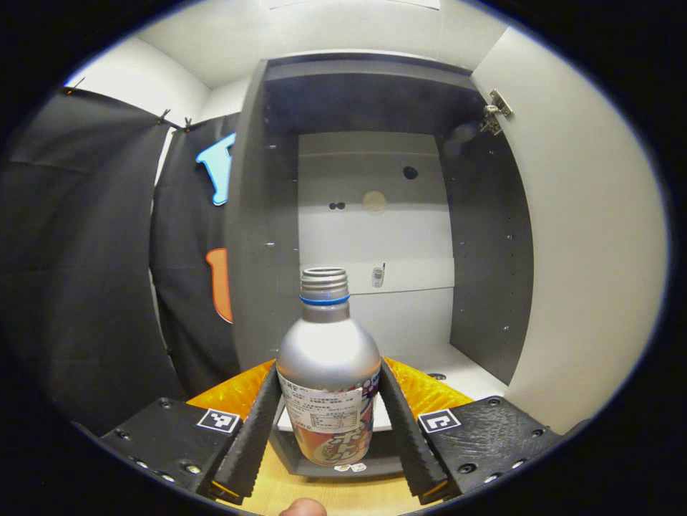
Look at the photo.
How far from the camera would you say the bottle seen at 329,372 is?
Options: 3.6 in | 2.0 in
3.6 in
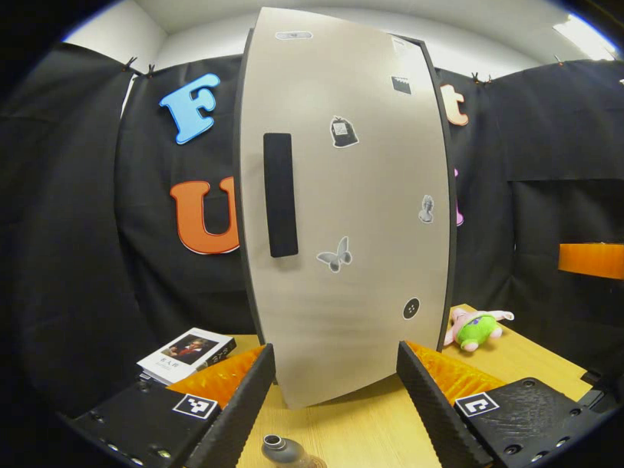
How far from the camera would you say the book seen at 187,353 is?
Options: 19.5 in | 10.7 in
19.5 in
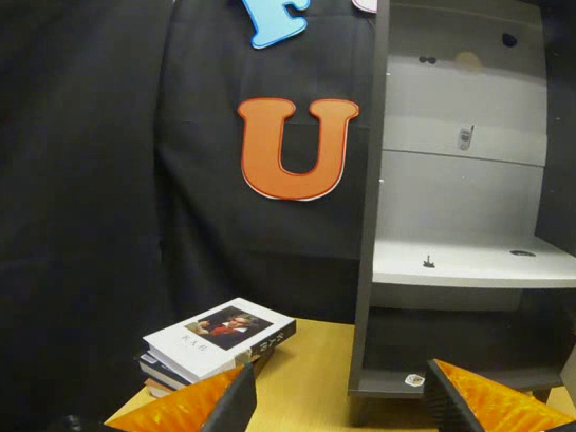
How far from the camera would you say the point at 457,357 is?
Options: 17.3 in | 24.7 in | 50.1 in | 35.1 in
17.3 in
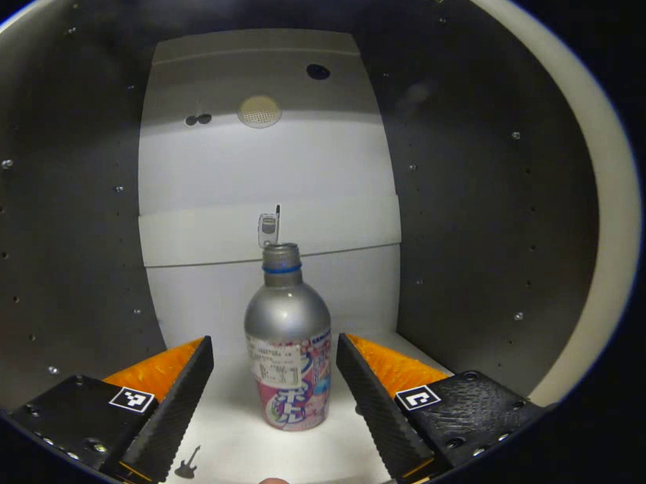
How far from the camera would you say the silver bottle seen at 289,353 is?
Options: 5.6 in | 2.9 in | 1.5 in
5.6 in
